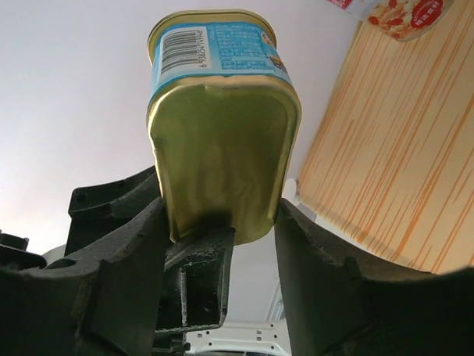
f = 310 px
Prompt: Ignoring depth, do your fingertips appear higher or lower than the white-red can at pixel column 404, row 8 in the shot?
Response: Lower.

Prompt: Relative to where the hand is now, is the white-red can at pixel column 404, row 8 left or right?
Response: Right.

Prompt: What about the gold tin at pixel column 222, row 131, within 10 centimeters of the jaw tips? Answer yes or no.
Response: Yes.

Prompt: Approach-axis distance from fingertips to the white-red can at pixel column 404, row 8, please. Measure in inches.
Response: 6.7 inches.

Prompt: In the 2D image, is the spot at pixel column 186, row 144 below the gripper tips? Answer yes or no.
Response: No.

